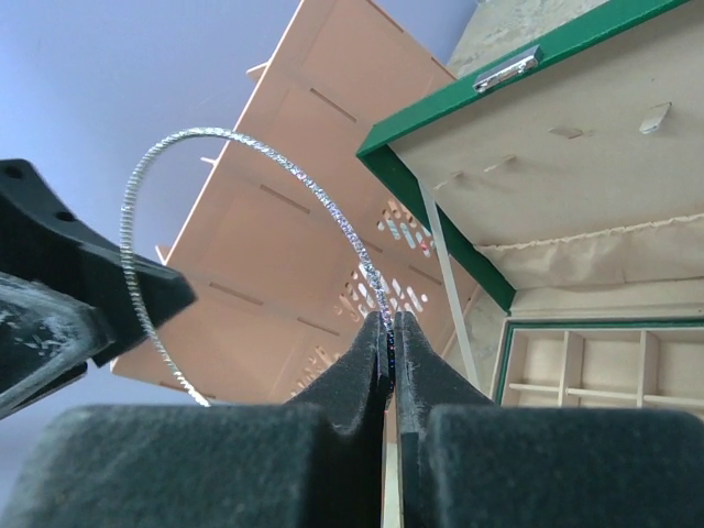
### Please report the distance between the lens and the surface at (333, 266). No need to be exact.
40 centimeters

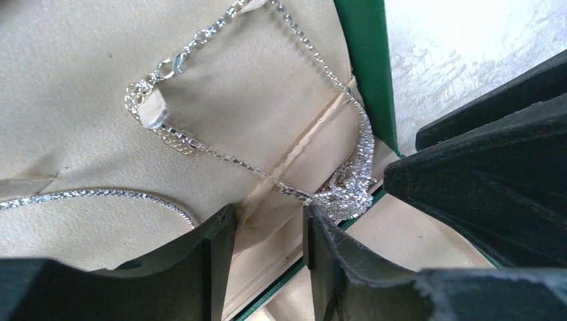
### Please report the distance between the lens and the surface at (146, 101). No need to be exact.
9 centimeters

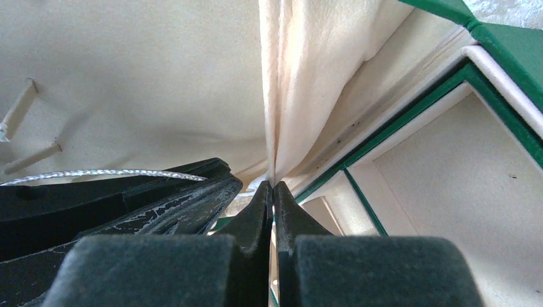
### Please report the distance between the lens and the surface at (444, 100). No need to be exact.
9 centimeters

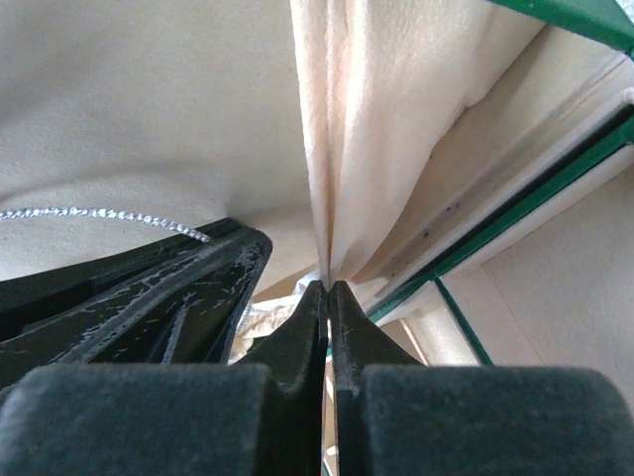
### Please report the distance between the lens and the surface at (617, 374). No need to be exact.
10 centimeters

